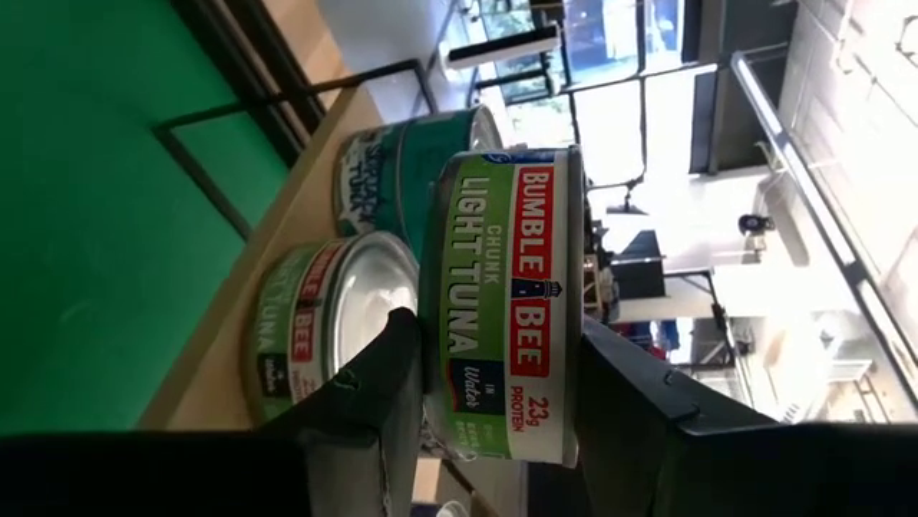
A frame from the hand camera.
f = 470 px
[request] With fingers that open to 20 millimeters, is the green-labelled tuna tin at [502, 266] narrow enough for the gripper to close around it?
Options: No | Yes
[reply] No
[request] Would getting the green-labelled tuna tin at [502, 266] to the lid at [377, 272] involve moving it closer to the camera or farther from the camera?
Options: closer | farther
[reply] farther
